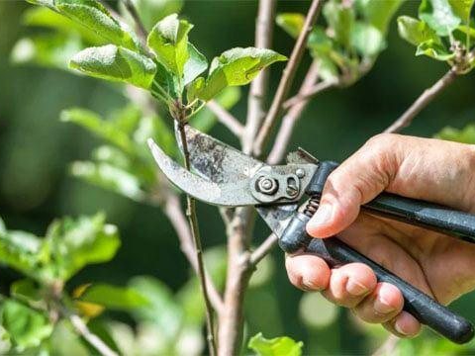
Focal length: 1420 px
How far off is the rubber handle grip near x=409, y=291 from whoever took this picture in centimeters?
75.7
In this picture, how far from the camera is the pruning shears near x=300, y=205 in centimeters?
79.2
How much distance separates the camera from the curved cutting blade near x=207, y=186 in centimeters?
75.5
